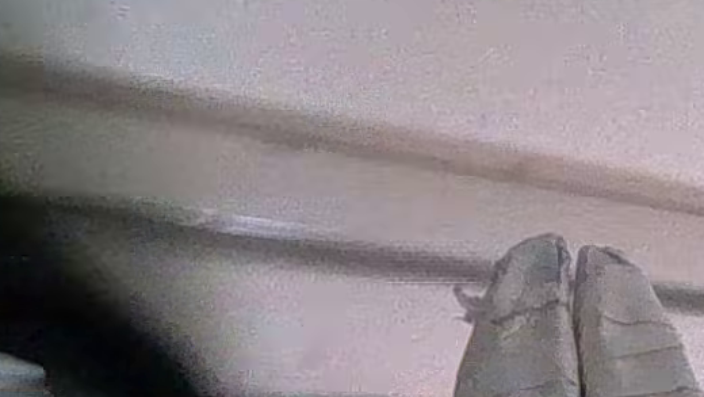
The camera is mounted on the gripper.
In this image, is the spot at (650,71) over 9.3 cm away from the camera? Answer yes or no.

Yes

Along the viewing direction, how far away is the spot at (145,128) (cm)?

About 19.8 cm

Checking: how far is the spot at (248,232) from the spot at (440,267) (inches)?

About 1.9 in

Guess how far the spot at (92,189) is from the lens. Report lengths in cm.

About 19.9 cm

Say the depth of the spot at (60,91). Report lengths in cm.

About 19.3 cm

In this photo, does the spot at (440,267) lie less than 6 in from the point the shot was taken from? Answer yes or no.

No

